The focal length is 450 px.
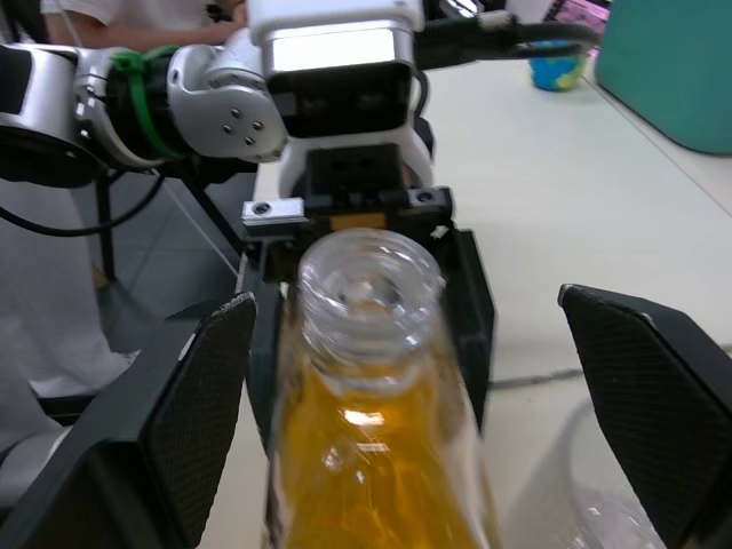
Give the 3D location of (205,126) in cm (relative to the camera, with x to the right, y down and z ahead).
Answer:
(-8.6, -7.8, 24.2)

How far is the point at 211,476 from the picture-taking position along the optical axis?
2.91 inches

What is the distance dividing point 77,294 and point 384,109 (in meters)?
0.904

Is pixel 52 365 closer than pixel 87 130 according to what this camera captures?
No

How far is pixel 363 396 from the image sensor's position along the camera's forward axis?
0.100m

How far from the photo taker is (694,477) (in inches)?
2.45

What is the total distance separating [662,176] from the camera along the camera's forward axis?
0.409 meters

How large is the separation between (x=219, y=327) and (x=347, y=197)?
0.082 metres

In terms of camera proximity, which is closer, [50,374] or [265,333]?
[265,333]

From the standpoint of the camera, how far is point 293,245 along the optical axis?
152mm

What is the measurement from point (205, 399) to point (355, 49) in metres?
0.090

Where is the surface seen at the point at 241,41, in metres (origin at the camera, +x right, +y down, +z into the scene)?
(-0.065, -0.121, 0.236)

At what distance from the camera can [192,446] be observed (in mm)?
67

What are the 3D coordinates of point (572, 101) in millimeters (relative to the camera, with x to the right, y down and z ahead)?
(243, -199, 520)

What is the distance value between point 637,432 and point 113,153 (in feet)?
0.930

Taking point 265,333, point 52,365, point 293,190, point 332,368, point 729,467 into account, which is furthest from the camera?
point 52,365

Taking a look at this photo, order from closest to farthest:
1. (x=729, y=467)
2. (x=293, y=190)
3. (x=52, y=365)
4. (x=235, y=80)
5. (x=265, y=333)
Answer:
1. (x=729, y=467)
2. (x=265, y=333)
3. (x=293, y=190)
4. (x=235, y=80)
5. (x=52, y=365)

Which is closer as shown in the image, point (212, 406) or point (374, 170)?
point (212, 406)

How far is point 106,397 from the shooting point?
0.201 ft

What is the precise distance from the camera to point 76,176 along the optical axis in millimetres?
275

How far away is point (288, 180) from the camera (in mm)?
170

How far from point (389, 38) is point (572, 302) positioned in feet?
0.257

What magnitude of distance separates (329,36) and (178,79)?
149 millimetres
